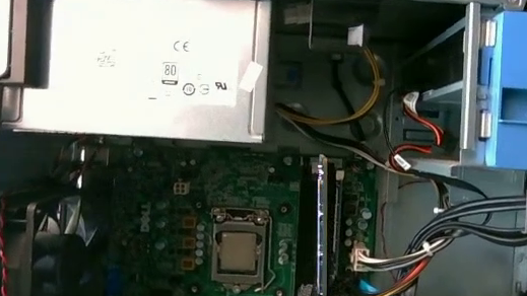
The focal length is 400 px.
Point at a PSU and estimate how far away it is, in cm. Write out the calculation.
Pixel: (138, 65)
Edge pixels: (49, 60), (266, 72)
Size in the image = √((266 - 49)² + (72 - 60)²) = 217 px
Real size ≈ 11.5 cm
Distance from the camera = focal length × real size / size in the image = 400 × 11.5 / 217 = 21.2 cm
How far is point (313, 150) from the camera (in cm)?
36.3
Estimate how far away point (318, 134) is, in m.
0.351
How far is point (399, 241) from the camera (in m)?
0.374
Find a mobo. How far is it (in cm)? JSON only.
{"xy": [179, 213], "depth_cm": 35.3}
